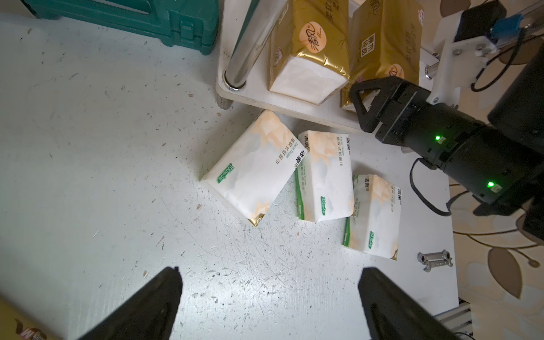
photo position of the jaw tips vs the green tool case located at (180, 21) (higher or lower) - lower
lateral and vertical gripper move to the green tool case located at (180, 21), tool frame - left: 11.1 centimeters; up: 13.4 centimeters
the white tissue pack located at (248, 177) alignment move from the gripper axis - left: 2.9 centimeters; down: 2.9 centimeters
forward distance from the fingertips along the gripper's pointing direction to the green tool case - 22.1 centimeters
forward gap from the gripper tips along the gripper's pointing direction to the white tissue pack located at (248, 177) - 14.7 centimeters
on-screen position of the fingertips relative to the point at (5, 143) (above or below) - below
